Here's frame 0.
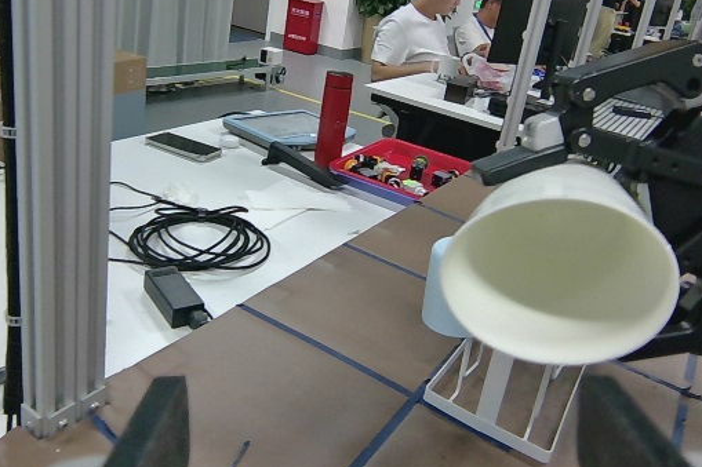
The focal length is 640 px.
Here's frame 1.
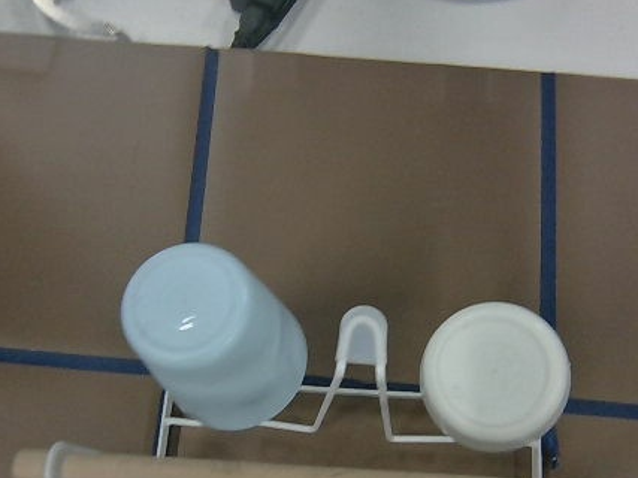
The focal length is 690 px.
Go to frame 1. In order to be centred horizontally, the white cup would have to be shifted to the right.
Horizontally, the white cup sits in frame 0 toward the right.
